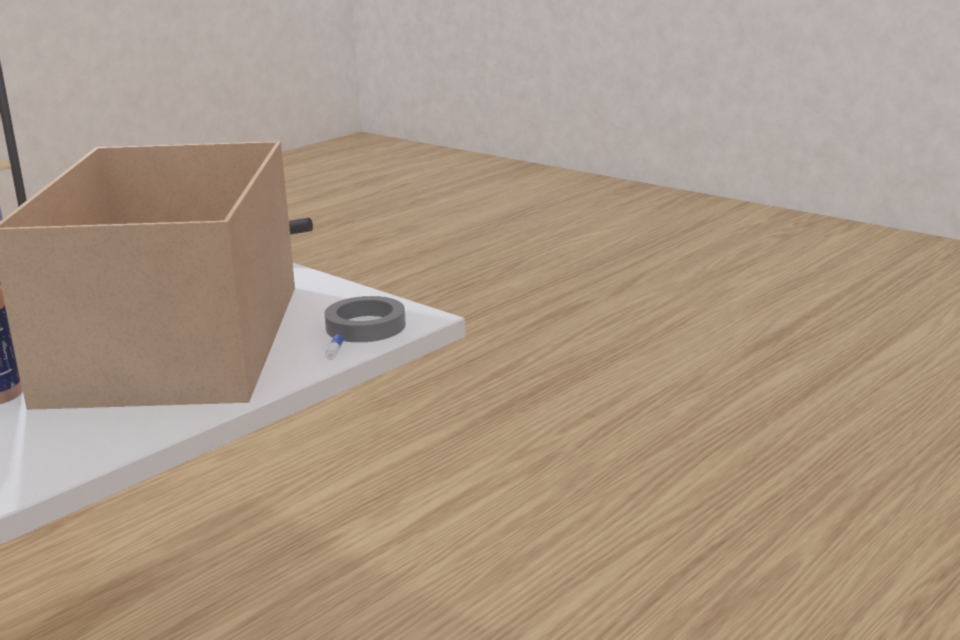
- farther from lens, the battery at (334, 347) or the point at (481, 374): the point at (481, 374)
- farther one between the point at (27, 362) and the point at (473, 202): the point at (473, 202)
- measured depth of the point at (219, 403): 132 cm
